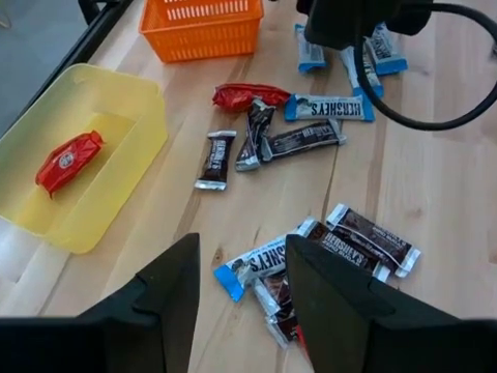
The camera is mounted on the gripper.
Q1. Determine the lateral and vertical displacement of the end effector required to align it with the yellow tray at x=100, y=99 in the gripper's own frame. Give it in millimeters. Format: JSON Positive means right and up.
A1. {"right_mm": -146, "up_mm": 20}

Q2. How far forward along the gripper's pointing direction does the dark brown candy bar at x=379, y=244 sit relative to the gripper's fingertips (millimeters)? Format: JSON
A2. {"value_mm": 150}

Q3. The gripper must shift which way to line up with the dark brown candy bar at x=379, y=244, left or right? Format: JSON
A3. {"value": "right"}

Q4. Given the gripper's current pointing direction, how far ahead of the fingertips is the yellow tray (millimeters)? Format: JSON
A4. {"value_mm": 318}

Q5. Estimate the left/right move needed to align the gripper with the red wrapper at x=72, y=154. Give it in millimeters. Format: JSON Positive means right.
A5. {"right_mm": -163}

